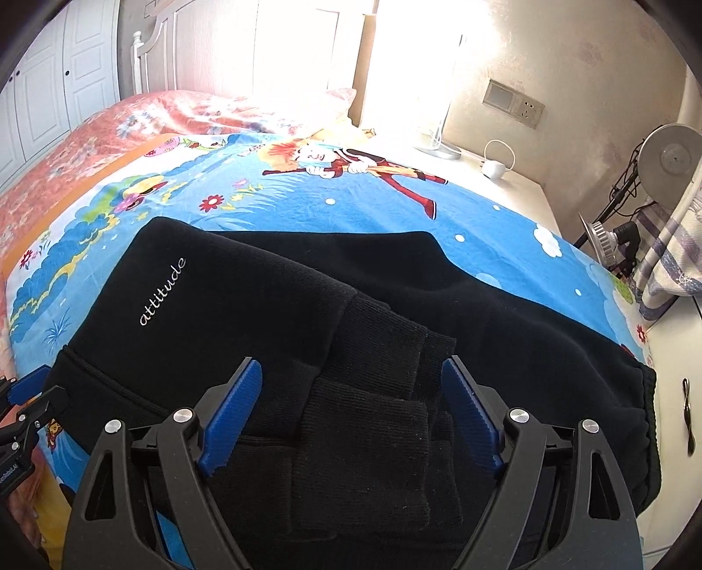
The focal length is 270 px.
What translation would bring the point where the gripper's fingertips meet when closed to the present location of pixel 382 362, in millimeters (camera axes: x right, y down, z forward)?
(16, 6, 26)

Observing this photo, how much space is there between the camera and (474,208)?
373 mm

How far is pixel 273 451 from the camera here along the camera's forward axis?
0.402 feet

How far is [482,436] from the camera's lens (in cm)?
7.0

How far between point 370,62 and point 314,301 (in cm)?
75.3

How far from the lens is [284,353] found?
0.16 meters

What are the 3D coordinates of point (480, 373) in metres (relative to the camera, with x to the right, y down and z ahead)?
(0.095, 0.061, 0.181)

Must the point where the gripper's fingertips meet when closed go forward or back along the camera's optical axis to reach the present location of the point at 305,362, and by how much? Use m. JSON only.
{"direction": "forward", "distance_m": 0.027}

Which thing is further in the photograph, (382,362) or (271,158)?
(271,158)

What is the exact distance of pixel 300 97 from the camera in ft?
1.95

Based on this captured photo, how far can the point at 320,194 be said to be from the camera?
33.7cm

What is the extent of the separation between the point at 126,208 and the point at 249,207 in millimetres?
242

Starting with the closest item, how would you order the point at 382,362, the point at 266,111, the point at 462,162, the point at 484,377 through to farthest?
the point at 382,362 < the point at 484,377 < the point at 266,111 < the point at 462,162

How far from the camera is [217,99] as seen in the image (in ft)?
2.20

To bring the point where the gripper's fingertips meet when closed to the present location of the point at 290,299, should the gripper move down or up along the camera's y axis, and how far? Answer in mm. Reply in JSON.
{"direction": "up", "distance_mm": 32}

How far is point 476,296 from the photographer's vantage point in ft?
0.70

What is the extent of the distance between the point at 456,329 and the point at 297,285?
0.406 ft

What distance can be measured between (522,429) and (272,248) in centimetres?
21.7

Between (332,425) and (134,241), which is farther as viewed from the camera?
(134,241)

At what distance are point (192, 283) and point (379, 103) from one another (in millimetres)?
752

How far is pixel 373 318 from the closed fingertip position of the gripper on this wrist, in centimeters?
4.5

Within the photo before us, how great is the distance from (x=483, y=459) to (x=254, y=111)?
2.487 ft

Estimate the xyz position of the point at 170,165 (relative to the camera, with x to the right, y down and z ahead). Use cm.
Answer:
(-36.5, -25.2, 40.8)

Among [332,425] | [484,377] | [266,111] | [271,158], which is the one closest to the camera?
[332,425]

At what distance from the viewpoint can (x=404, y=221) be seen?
0.32 meters

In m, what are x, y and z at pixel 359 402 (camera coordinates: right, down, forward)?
(0.003, 0.061, 0.140)

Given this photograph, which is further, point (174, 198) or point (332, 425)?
point (174, 198)
